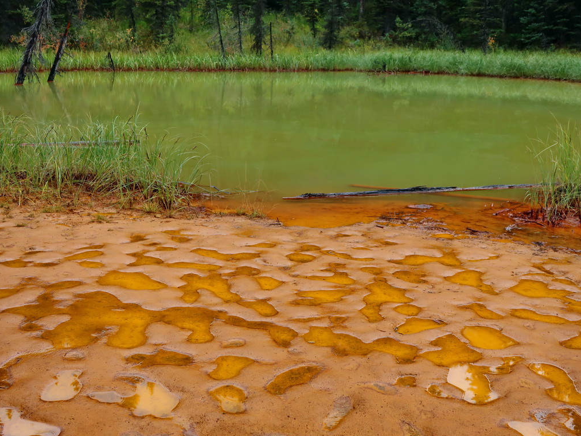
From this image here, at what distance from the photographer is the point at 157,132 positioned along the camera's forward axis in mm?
6784

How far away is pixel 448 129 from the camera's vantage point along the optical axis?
779 cm

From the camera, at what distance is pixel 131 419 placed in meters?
1.47

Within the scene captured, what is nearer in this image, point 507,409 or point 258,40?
point 507,409

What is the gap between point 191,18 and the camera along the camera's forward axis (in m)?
27.6

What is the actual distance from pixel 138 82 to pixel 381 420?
13.7 m

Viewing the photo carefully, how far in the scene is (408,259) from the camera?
2.93 metres

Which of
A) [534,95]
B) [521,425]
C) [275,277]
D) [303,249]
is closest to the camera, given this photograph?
[521,425]

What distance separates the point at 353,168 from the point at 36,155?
3211mm

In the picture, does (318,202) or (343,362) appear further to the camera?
(318,202)

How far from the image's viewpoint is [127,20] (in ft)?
88.9

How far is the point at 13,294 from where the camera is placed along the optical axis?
7.25ft

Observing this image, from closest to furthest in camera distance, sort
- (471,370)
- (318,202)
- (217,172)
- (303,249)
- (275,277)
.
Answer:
(471,370)
(275,277)
(303,249)
(318,202)
(217,172)

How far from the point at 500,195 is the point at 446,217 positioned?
3.59 feet

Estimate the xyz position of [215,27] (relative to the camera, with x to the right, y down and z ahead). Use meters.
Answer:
(-3.87, -9.83, 25.56)

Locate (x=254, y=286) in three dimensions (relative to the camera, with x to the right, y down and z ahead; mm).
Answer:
(-175, 338, 2444)

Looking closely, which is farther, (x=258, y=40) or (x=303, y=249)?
(x=258, y=40)

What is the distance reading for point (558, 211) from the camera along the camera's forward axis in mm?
4090

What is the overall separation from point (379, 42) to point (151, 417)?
28.9 meters

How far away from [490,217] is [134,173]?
304 centimetres

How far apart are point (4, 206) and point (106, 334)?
2269 millimetres

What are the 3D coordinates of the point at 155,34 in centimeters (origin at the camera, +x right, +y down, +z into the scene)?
(-705, -961, 2598)

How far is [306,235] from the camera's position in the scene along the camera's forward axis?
336cm
